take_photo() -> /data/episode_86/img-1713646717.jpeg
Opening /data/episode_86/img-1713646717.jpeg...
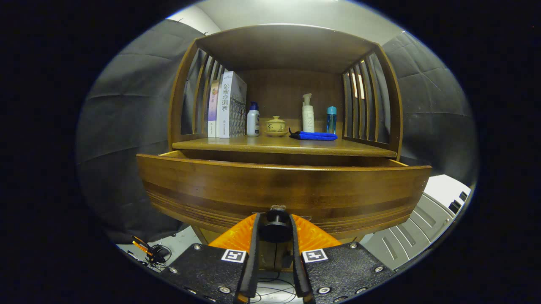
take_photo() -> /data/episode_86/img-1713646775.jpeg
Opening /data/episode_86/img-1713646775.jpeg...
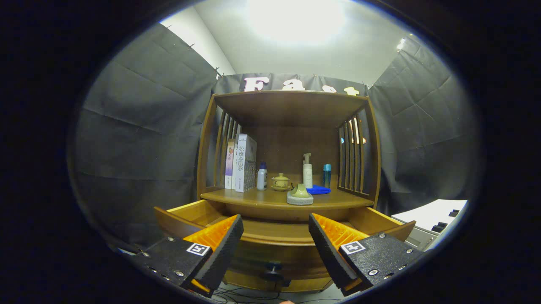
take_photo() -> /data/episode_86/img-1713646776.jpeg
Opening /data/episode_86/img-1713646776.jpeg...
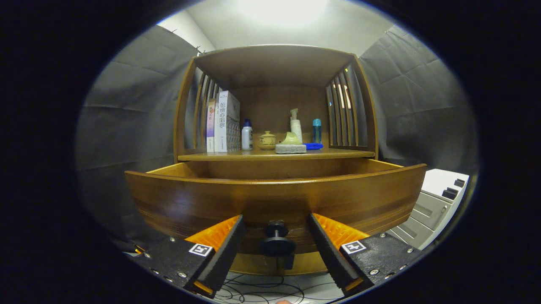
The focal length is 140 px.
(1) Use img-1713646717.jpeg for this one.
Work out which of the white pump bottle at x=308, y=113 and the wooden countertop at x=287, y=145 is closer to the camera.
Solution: The wooden countertop.
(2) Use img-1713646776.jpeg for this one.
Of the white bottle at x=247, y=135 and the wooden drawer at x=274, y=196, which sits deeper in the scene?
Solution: The white bottle.
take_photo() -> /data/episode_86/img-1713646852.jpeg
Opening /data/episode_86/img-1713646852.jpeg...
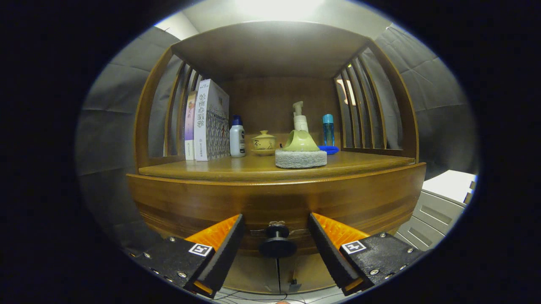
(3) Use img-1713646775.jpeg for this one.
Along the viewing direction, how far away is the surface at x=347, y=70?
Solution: 186.9 cm.
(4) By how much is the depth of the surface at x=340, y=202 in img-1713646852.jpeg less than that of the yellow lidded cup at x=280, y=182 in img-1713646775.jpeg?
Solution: 43.2 cm.
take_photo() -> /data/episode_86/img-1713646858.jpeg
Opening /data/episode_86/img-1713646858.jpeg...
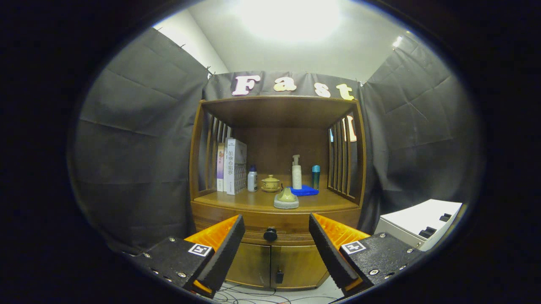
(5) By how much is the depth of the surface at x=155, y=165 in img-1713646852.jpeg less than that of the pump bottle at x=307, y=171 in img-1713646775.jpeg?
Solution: 39.1 cm.
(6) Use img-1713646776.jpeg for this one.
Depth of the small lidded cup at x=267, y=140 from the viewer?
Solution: 53.4 cm.
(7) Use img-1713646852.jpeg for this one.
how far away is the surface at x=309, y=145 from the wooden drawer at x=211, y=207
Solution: 15.8 cm.
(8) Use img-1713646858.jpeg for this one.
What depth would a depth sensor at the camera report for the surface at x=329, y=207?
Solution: 37.8 cm.
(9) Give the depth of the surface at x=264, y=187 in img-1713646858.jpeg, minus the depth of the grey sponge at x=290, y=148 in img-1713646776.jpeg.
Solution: 29.1 cm.
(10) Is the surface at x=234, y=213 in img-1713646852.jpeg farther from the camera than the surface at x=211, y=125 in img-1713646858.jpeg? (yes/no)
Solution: No.
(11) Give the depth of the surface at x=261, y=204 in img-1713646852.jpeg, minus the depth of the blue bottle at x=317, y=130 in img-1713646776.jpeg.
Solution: -40.9 cm.
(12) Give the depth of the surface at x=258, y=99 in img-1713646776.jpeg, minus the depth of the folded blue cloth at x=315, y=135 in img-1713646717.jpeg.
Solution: 21.3 cm.
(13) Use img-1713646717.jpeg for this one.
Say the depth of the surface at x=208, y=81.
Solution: 37.1 cm.
